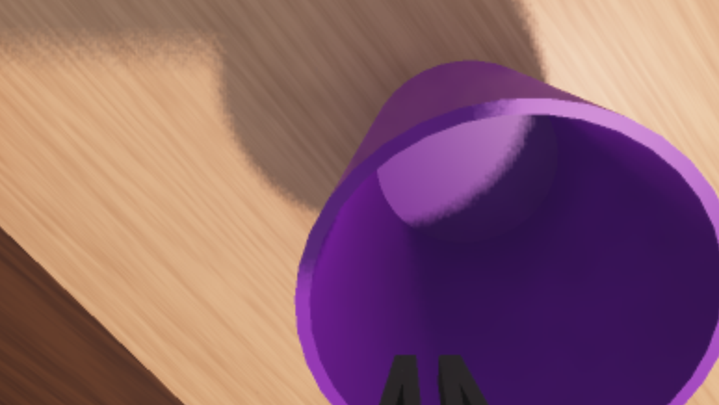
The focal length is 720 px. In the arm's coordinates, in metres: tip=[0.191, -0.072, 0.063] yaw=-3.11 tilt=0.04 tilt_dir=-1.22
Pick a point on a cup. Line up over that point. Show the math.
Cup: at (519, 266)
Spot straight below the gripper: (404, 147)
Offset right in the image ≈ 0.034 m
Offset up in the image ≈ -0.032 m
Image right, in the arm's axes = (cos(yaw), sin(yaw)) = (cos(-3.11), sin(-3.11)) = (-1.000, -0.032)
Image up, in the arm's axes = (-sin(yaw), cos(yaw)) = (0.032, -1.000)
Move = offset right × image right + offset up × image up = 0.034 × (-1.000, -0.032) + (-0.032) × (0.032, -1.000) = (-0.035, 0.031) m
Target = tip + move = (0.191, -0.072) + (-0.035, 0.031) = (0.156, -0.041) m
Length of the move = √((-0.035)² + 0.031²) = 0.047 m
Lined up already (within 0.02 m)? 0.047 ≥ 0.02, so no
